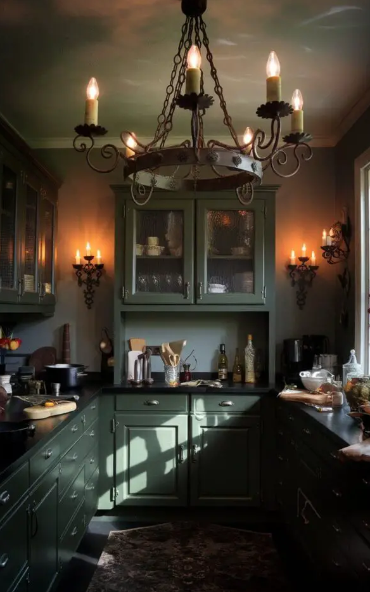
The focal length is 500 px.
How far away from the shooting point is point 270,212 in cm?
354

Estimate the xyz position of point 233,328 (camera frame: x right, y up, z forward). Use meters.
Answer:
(0.37, -0.25, 3.86)

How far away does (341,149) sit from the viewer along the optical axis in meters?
3.71

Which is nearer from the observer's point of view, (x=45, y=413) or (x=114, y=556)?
(x=45, y=413)

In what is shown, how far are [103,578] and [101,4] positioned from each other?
9.11 ft

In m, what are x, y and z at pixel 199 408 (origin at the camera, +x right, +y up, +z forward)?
(0.09, -0.75, 3.35)

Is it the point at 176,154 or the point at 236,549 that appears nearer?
the point at 176,154

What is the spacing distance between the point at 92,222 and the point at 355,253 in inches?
77.5

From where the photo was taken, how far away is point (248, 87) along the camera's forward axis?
9.90 ft

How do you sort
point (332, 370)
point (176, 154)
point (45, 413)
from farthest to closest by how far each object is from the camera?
point (332, 370), point (45, 413), point (176, 154)

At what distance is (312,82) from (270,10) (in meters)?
0.79

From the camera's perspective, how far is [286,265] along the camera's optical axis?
12.7 feet

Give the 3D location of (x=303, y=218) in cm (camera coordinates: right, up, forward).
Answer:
(91, 59, 389)

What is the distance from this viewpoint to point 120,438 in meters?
3.37

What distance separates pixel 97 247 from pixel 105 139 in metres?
0.83

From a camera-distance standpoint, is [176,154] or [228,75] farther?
[228,75]

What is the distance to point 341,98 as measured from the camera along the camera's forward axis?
10.4 ft

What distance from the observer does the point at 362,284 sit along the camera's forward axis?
329 centimetres

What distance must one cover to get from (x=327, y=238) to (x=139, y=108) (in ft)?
5.09

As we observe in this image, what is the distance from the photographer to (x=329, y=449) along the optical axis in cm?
221

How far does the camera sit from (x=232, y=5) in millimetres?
2197

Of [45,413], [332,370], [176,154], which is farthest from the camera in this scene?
[332,370]

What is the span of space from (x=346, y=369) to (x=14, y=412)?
1805mm
